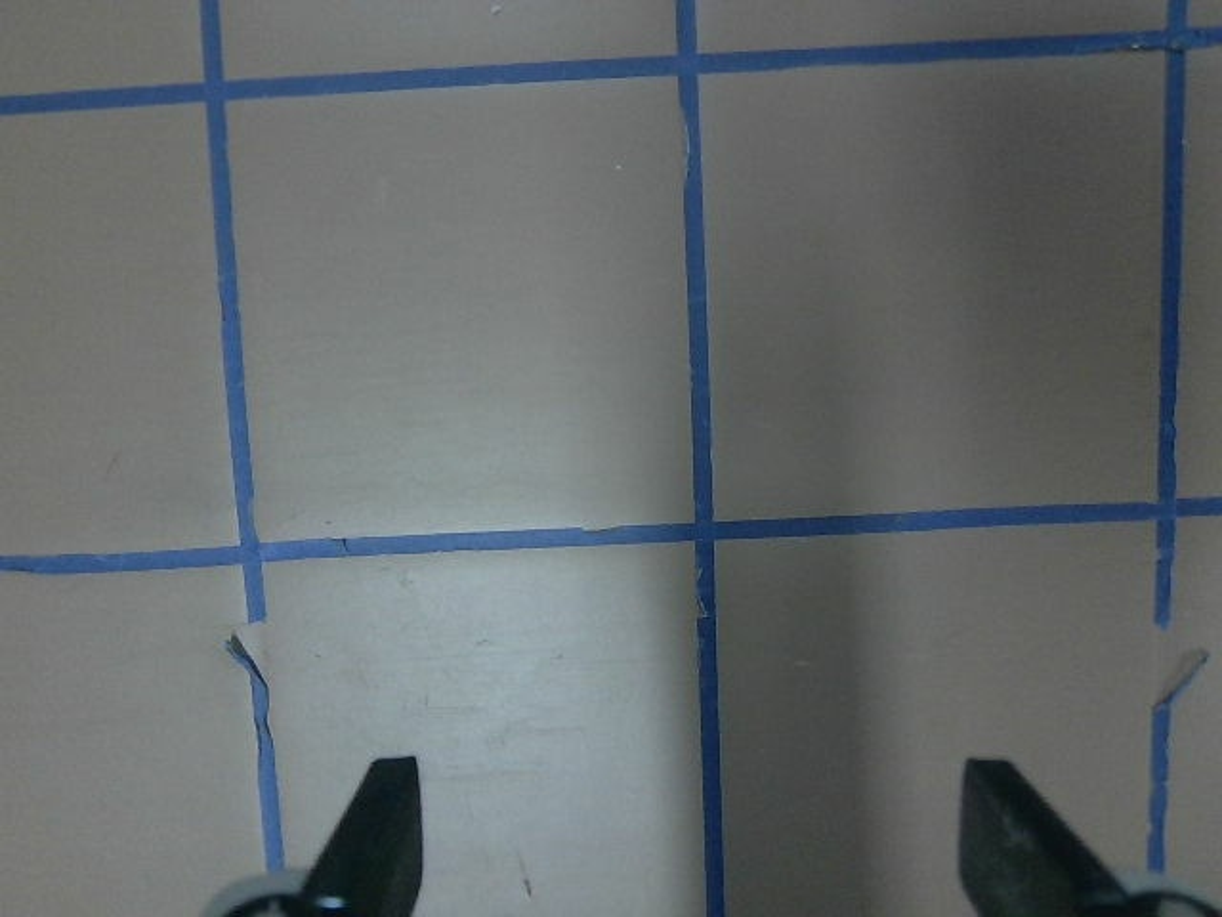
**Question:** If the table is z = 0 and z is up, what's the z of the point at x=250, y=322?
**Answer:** 0.0cm

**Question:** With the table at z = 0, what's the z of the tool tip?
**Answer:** 31.3cm

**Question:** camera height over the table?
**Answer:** 46.5cm

